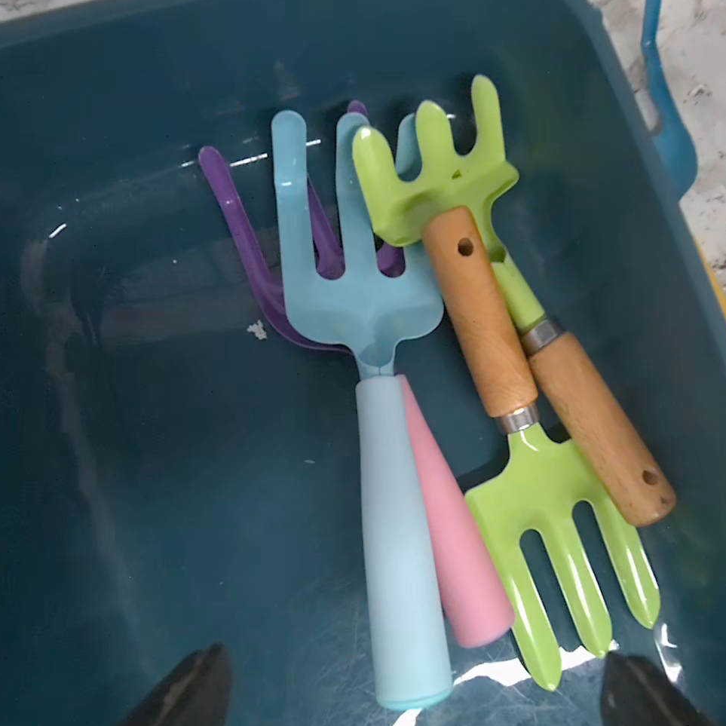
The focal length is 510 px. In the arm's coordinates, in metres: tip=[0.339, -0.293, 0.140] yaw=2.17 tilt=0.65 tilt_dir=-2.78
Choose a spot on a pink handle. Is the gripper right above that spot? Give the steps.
Pink handle: pixel (445, 546)
Going straight down, the gripper lands at: (374, 590)
Gap right in the picture ≈ 0.026 m
Gap up in the picture ≈ 0.011 m
Picture right, in the arm's axes = (cos(yaw), sin(yaw)) = (cos(2.17), sin(2.17)) = (-0.564, 0.826)
Picture up, in the arm's axes = (-sin(yaw), cos(yaw)) = (-0.826, -0.564)
Move = gap right × picture right + gap up × picture up = 0.026 × (-0.564, 0.826) + 0.011 × (-0.826, -0.564) = (-0.024, 0.015) m
Target = tip + move = (0.339, -0.293) + (-0.024, 0.015) = (0.315, -0.278) m
Length of the move = √((-0.024)² + 0.015²) = 0.028 m
Lined up (within 0.02 m)? 0.028 ≥ 0.02, so no
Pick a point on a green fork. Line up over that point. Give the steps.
Green fork: pixel (561, 528)
Going straight down, the gripper lands at: (374, 590)
Gap right in the picture ≈ 0.085 m
Gap up in the picture ≈ 0.013 m
Picture right, in the arm's axes = (cos(yaw), sin(yaw)) = (cos(2.17), sin(2.17)) = (-0.564, 0.826)
Picture up, in the arm's axes = (-sin(yaw), cos(yaw)) = (-0.826, -0.564)
Move = gap right × picture right + gap up × picture up = 0.085 × (-0.564, 0.826) + 0.013 × (-0.826, -0.564) = (-0.059, 0.063) m
Target = tip + move = (0.339, -0.293) + (-0.059, 0.063) = (0.280, -0.230) m
Length of the move = √((-0.059)² + 0.063²) = 0.086 m
Already lined up (within 0.02 m)? 0.086 ≥ 0.02, so no
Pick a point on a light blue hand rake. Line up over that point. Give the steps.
Light blue hand rake: pixel (387, 473)
Going straight down, the gripper lands at: (374, 590)
Gap right in the picture ≈ 0.004 m
Gap up in the picture ≈ 0.035 m
Picture right, in the arm's axes = (cos(yaw), sin(yaw)) = (cos(2.17), sin(2.17)) = (-0.564, 0.826)
Picture up, in the arm's axes = (-sin(yaw), cos(yaw)) = (-0.826, -0.564)
Move = gap right × picture right + gap up × picture up = 0.004 × (-0.564, 0.826) + 0.035 × (-0.826, -0.564) = (-0.031, -0.016) m
Target = tip + move = (0.339, -0.293) + (-0.031, -0.016) = (0.308, -0.309) m
Length of the move = √((-0.031)² + (-0.016)²) = 0.035 m
Already lined up (within 0.02 m)? 0.035 ≥ 0.02, so no
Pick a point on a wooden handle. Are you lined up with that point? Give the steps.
Wooden handle: pixel (482, 315)
Going straight down, the gripper lands at: (374, 590)
Gap right in the picture ≈ 0.042 m
Gap up in the picture ≈ 0.092 m
Picture right, in the arm's axes = (cos(yaw), sin(yaw)) = (cos(2.17), sin(2.17)) = (-0.564, 0.826)
Picture up, in the arm's axes = (-sin(yaw), cos(yaw)) = (-0.826, -0.564)
Move = gap right × picture right + gap up × picture up = 0.042 × (-0.564, 0.826) + 0.092 × (-0.826, -0.564) = (-0.100, -0.017) m
Target = tip + move = (0.339, -0.293) + (-0.100, -0.017) = (0.239, -0.310) m
Length of the move = √((-0.100)² + (-0.017)²) = 0.101 m
Lined up (within 0.02 m)? 0.101 ≥ 0.02, so no
